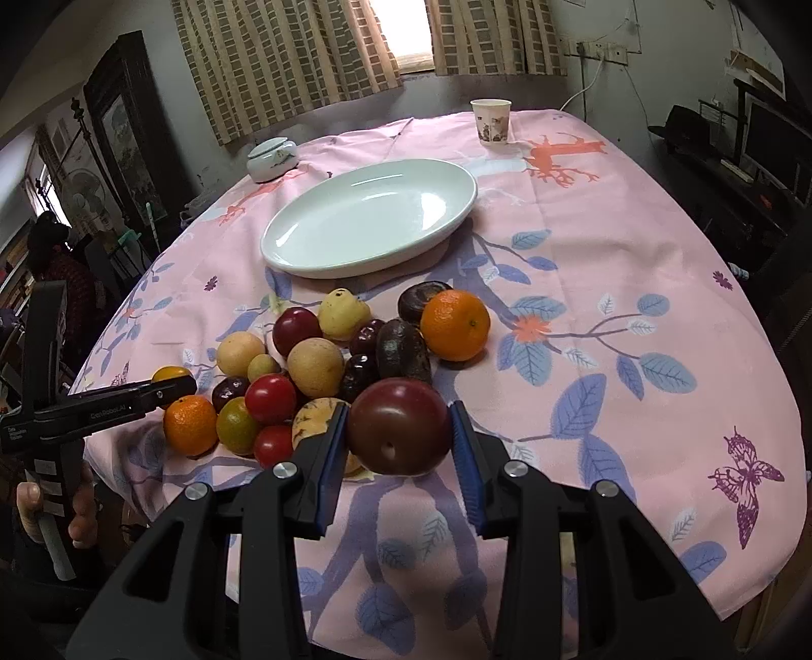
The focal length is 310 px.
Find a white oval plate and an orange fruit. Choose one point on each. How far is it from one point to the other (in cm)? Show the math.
White oval plate: pixel (370, 219), depth ~ 35.8 cm
Orange fruit: pixel (455, 322), depth ~ 18.4 cm
Offset across the image ~ 14.7 cm
Depth offset = 35.8 - 18.4 = 17.4 cm
Distance = sqrt(offset across the image**2 + depth offset**2) = sqrt(14.7**2 + 17.4**2) = 22.8 cm
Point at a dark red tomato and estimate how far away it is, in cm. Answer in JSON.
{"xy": [272, 395], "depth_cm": 16.9}
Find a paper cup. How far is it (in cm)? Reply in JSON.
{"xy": [492, 113], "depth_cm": 42.1}
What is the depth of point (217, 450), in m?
0.182
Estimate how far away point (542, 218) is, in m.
0.286
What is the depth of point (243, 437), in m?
0.173
